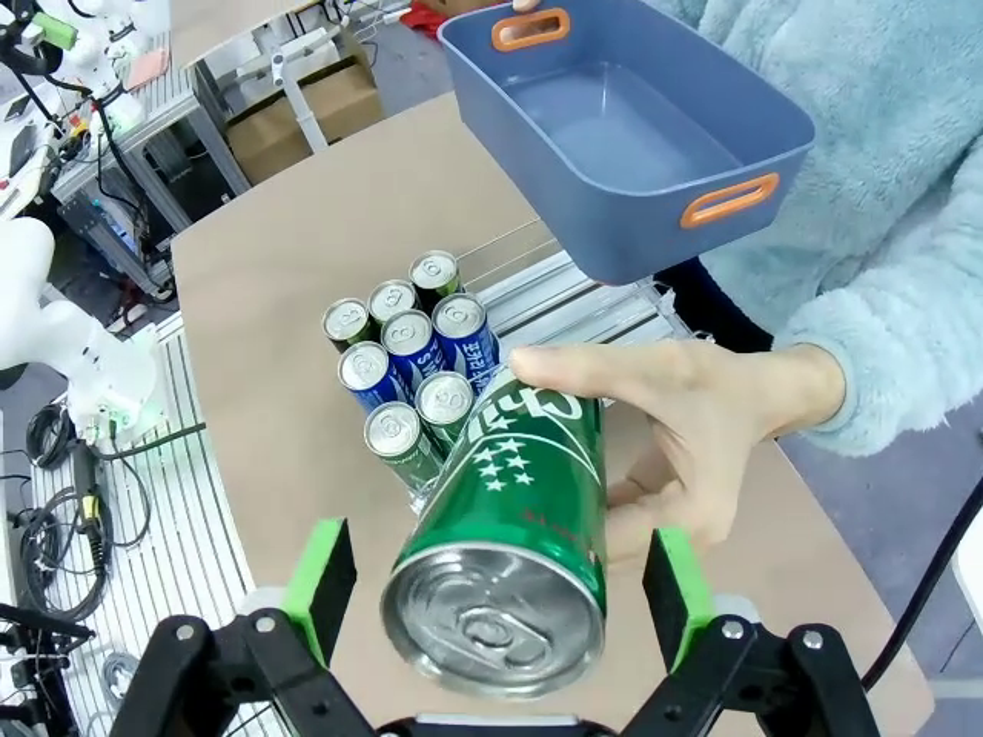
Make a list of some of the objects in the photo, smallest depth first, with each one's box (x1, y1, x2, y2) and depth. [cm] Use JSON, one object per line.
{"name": "blue soda can", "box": [338, 341, 412, 411], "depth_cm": 51.2}
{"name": "blue soda can", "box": [381, 310, 447, 395], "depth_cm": 51.5}
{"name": "blue soda can", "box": [433, 293, 499, 395], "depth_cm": 53.2}
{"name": "cardboard box", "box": [227, 37, 384, 184], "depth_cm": 177.5}

